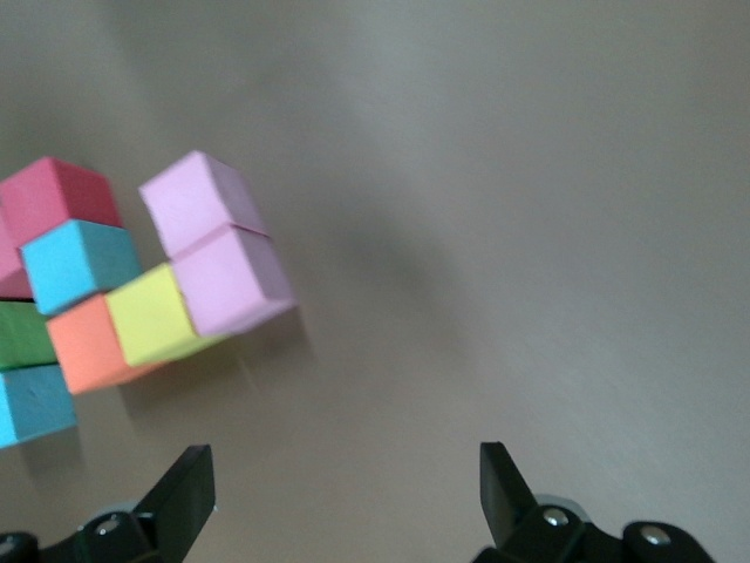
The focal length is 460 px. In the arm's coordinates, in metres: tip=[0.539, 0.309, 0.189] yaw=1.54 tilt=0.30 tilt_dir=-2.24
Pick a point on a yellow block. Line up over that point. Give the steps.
Yellow block: pixel (152, 323)
Going straight down, the gripper lands at: (421, 374)
Gap right in the image ≈ -0.190 m
Gap up in the image ≈ 0.043 m
Image right, in the arm's axes = (cos(yaw), sin(yaw)) = (cos(1.54), sin(1.54)) = (0.031, 1.000)
Image up, in the arm's axes = (-sin(yaw), cos(yaw)) = (-1.000, 0.031)
Move = gap right · image right + gap up · image up = -0.190 · (0.031, 1.000) + 0.043 · (-1.000, 0.031) = (-0.049, -0.189) m
Target = tip + move = (0.539, 0.309) + (-0.049, -0.189) = (0.490, 0.120) m
Distance to move = √((-0.049)² + (-0.189)²) = 0.195 m
Lined up already (within 0.02 m)? 0.195 ≥ 0.02, so no
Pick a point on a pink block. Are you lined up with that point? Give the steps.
Pink block: pixel (232, 282)
Going straight down, the gripper lands at: (421, 374)
Gap right in the image ≈ -0.123 m
Gap up in the image ≈ 0.071 m
Image right, in the arm's axes = (cos(yaw), sin(yaw)) = (cos(1.54), sin(1.54)) = (0.031, 1.000)
Image up, in the arm's axes = (-sin(yaw), cos(yaw)) = (-1.000, 0.031)
Move = gap right · image right + gap up · image up = -0.123 · (0.031, 1.000) + 0.071 · (-1.000, 0.031) = (-0.075, -0.121) m
Target = tip + move = (0.539, 0.309) + (-0.075, -0.121) = (0.464, 0.188) m
Distance to move = √((-0.075)² + (-0.121)²) = 0.142 m
Lined up (within 0.02 m)? 0.142 ≥ 0.02, so no
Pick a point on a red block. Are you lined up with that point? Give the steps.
Red block: pixel (50, 192)
Going straight down, the gripper lands at: (421, 374)
Gap right in the image ≈ -0.292 m
Gap up in the image ≈ 0.149 m
Image right, in the arm's axes = (cos(yaw), sin(yaw)) = (cos(1.54), sin(1.54)) = (0.031, 1.000)
Image up, in the arm's axes = (-sin(yaw), cos(yaw)) = (-1.000, 0.031)
Move = gap right · image right + gap up · image up = -0.292 · (0.031, 1.000) + 0.149 · (-1.000, 0.031) = (-0.158, -0.287) m
Target = tip + move = (0.539, 0.309) + (-0.158, -0.287) = (0.381, 0.022) m
Distance to move = √((-0.158)² + (-0.287)²) = 0.328 m
Lined up (within 0.02 m)? 0.328 ≥ 0.02, so no
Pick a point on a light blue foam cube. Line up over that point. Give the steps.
Light blue foam cube: pixel (82, 258)
Going straight down, the gripper lands at: (421, 374)
Gap right in the image ≈ -0.260 m
Gap up in the image ≈ 0.094 m
Image right, in the arm's axes = (cos(yaw), sin(yaw)) = (cos(1.54), sin(1.54)) = (0.031, 1.000)
Image up, in the arm's axes = (-sin(yaw), cos(yaw)) = (-1.000, 0.031)
Move = gap right · image right + gap up · image up = -0.260 · (0.031, 1.000) + 0.094 · (-1.000, 0.031) = (-0.102, -0.257) m
Target = tip + move = (0.539, 0.309) + (-0.102, -0.257) = (0.437, 0.052) m
Distance to move = √((-0.102)² + (-0.257)²) = 0.277 m
Lined up already (within 0.02 m)? 0.277 ≥ 0.02, so no
